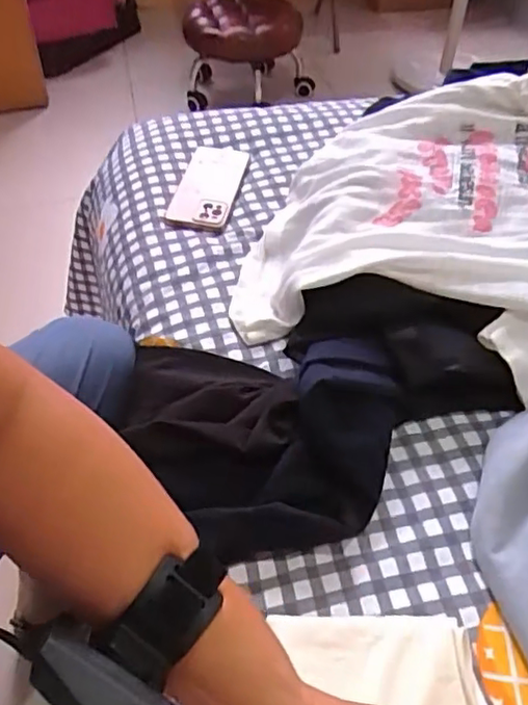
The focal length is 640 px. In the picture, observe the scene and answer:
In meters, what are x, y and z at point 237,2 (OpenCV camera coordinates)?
(-0.073, -0.941, 1.717)

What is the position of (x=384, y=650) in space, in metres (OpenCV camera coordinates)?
(0.079, 0.198, 0.425)

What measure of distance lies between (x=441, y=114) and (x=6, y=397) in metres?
0.611

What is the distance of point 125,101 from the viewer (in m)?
1.884

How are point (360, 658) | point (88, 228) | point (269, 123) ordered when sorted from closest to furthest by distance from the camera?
point (360, 658), point (269, 123), point (88, 228)

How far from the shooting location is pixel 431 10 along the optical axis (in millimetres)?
2376

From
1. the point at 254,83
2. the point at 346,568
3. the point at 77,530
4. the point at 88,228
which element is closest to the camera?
the point at 77,530

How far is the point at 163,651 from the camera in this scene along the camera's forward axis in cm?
29.9

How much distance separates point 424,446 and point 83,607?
13.26 inches

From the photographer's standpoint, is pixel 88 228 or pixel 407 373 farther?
pixel 88 228

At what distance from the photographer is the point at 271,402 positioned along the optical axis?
0.525m

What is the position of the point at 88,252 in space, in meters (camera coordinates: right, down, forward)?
(-0.287, -0.164, 1.031)

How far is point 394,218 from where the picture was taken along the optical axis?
2.124 feet

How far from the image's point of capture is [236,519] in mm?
479

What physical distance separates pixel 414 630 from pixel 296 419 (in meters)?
0.173

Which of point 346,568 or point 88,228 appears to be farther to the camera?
point 88,228

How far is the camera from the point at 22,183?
5.408ft

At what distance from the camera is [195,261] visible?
700 millimetres

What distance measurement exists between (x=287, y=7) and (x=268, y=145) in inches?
41.34

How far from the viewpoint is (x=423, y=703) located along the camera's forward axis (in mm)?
402

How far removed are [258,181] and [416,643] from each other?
1.853ft

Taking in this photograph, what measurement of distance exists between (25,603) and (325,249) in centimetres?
58.5
